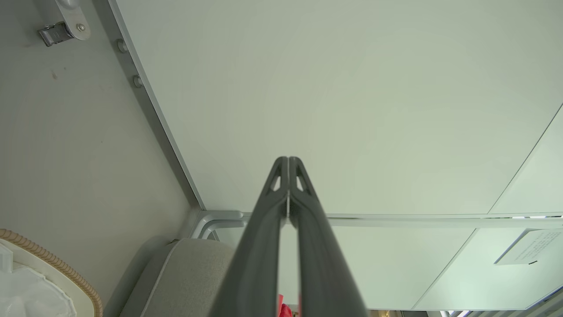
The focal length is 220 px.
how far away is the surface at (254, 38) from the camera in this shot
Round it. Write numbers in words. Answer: fifty-one centimetres
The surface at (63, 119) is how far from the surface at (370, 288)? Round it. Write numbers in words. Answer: one hundred forty-nine centimetres
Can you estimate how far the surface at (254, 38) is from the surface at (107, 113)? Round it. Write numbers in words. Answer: forty-three centimetres
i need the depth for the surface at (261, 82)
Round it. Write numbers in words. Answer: fifty-seven centimetres
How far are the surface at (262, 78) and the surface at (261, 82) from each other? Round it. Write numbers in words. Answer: one centimetre
